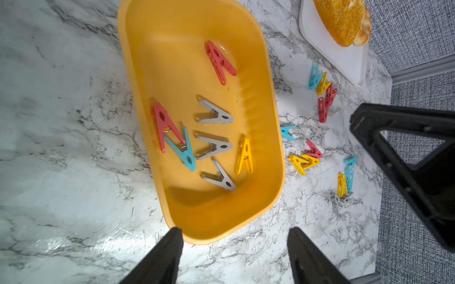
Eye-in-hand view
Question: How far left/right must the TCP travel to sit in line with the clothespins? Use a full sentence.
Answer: The lateral move that lines the hand up with the clothespins is 1.7cm left.

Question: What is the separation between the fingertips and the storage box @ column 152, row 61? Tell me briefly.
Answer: Distance from the fingertips to the storage box: 19.6cm.

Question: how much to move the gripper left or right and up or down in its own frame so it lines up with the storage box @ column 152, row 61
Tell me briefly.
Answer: Move the gripper 9.4cm left and 8.6cm up.

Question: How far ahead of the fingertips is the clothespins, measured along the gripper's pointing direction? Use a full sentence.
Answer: Projected onto the approach axis, the distance from the fingertips to the clothespins comes to 18.9cm.

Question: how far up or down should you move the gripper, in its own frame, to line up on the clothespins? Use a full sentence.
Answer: Viewed through the wrist-mounted camera, the clothespins are displaced vertically from the gripper's boresight by 8.4cm up.

